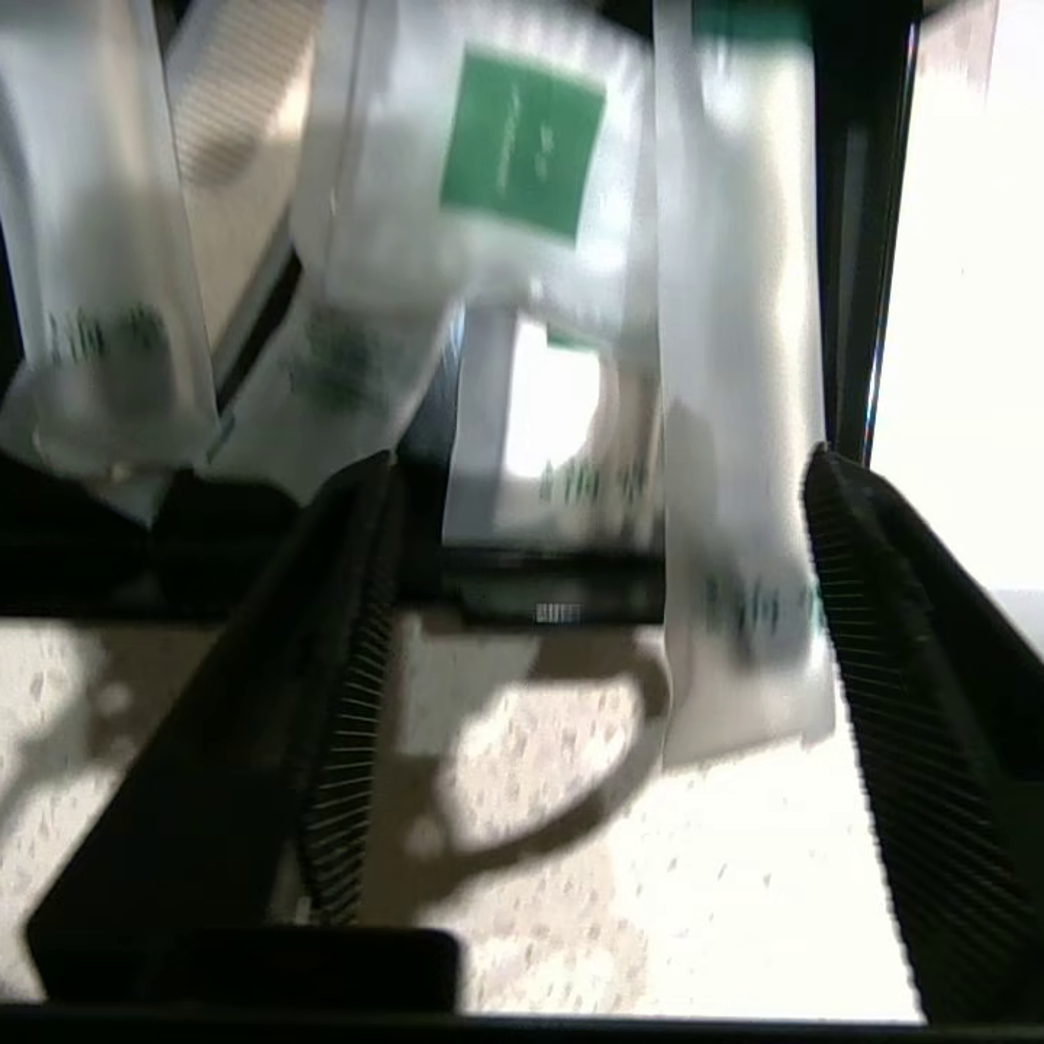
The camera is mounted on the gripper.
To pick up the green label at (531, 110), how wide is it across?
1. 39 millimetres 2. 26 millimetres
2
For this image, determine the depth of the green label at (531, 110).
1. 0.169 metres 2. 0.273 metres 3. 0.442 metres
1
